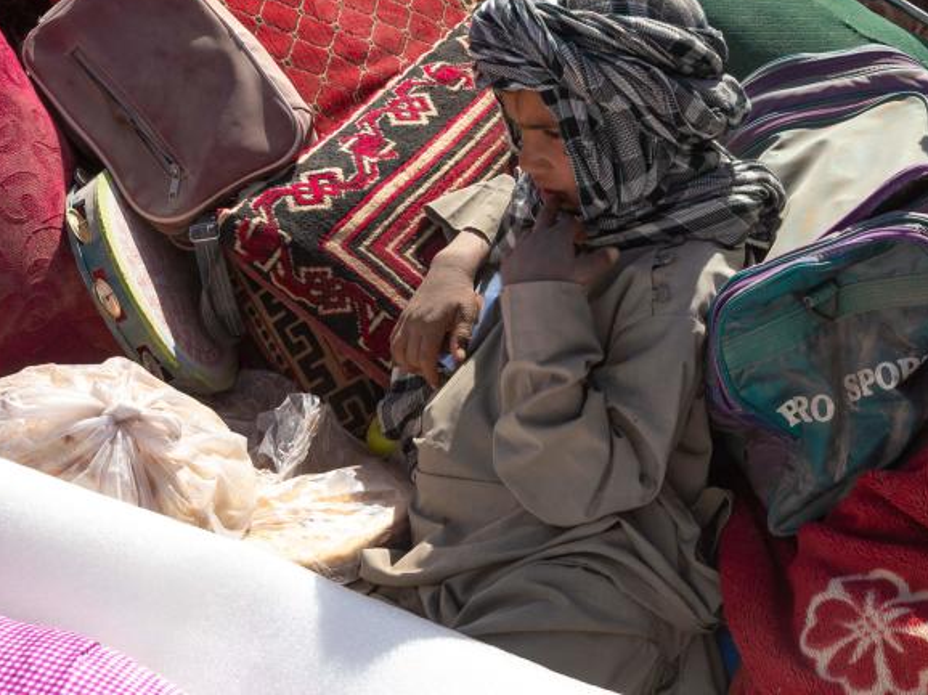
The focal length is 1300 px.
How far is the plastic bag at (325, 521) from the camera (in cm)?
212.5
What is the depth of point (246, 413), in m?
2.50
